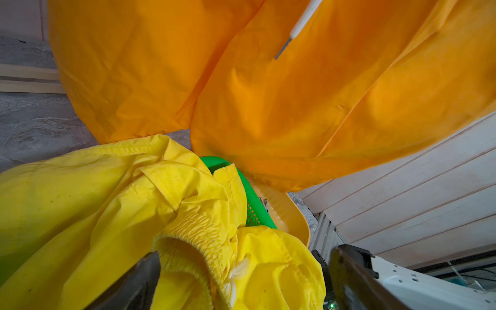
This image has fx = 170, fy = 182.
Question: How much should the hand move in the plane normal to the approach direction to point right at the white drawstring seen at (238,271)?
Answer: left 0.7 cm; down 14.9 cm

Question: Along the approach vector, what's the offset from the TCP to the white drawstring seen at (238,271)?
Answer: 8.4 cm

